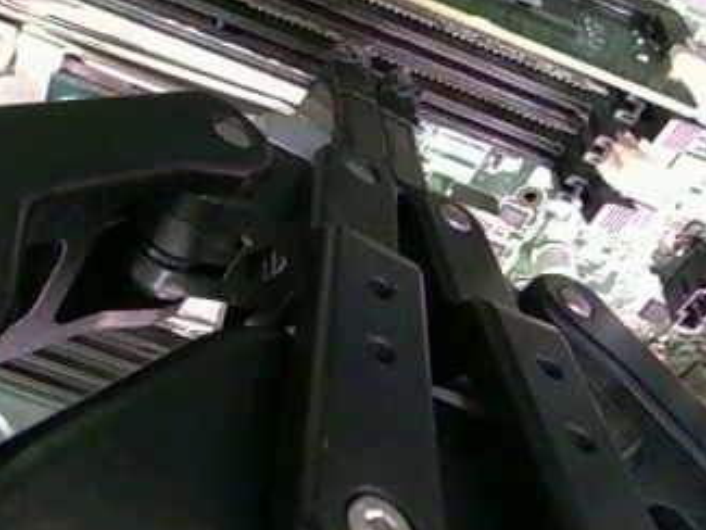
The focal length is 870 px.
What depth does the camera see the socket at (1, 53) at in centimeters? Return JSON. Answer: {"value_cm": 16.1}
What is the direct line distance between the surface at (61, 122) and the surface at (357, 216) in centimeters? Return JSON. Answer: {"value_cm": 3.7}
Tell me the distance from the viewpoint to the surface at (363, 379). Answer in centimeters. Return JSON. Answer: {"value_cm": 7.8}
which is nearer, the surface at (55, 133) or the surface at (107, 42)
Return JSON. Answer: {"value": "surface at (55, 133)"}
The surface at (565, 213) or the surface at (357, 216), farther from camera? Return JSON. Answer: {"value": "surface at (565, 213)"}
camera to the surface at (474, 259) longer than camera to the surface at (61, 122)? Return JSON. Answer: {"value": true}
